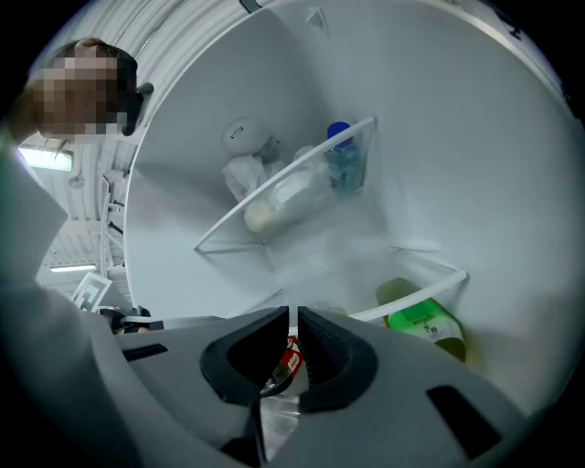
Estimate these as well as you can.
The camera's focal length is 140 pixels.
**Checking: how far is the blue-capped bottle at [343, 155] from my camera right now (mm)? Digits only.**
220

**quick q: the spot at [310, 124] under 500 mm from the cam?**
Yes

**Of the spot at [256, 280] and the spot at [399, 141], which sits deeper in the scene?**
spot at [256, 280]

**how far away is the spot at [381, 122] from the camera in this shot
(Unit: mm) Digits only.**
126

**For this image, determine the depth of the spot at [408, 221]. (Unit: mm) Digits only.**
199

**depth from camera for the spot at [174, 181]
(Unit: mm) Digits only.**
295

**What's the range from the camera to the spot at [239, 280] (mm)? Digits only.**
359

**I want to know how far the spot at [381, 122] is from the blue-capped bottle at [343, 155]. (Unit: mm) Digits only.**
97

